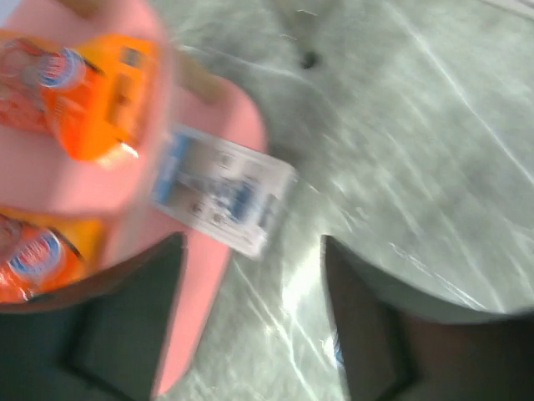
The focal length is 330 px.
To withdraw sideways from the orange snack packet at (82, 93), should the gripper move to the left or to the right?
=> Right
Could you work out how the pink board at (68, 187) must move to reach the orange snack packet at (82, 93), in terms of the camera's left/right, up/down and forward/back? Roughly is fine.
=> Right: 1 inch, then up: 2 inches, then back: 2 inches
